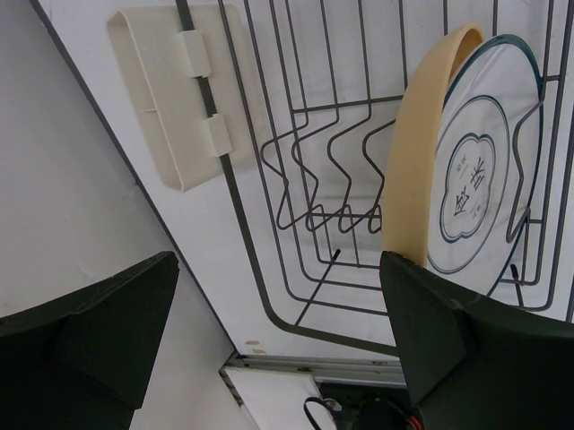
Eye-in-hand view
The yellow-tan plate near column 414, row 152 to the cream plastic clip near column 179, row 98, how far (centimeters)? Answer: It comes to 18.6cm.
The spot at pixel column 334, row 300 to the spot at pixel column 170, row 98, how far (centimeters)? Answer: It comes to 31.2cm.
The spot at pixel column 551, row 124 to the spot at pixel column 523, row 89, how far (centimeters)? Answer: It comes to 4.9cm.
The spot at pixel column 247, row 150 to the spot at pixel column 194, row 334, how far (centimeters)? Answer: It comes to 46.5cm.
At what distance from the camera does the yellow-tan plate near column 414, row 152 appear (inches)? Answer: Close to 5.1in.
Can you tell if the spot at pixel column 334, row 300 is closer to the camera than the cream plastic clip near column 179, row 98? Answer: No
